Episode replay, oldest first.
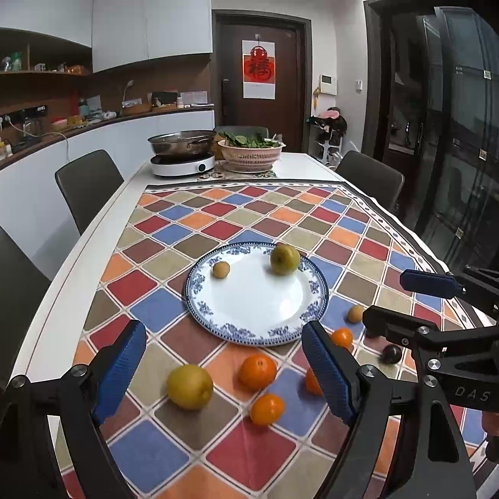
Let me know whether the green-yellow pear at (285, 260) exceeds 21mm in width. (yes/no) Yes.
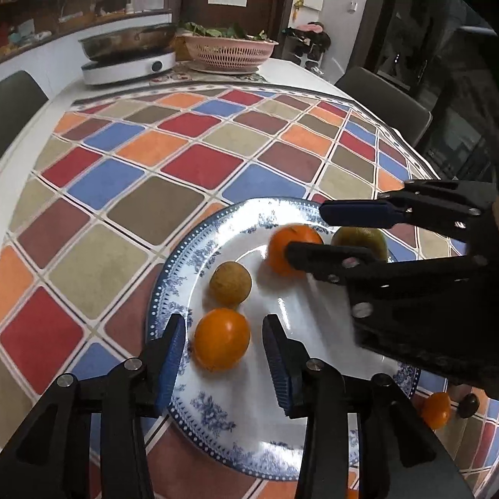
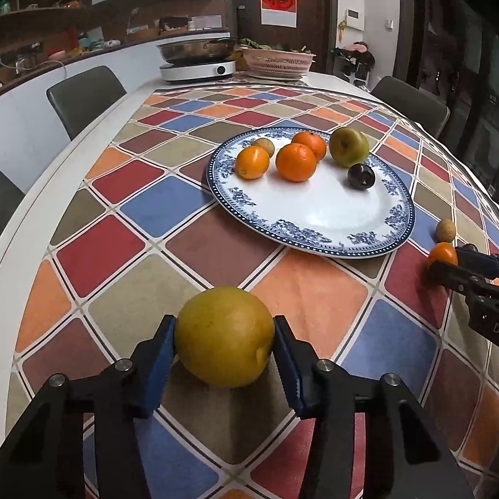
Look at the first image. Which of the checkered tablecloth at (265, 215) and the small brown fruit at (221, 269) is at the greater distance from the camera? It's the checkered tablecloth.
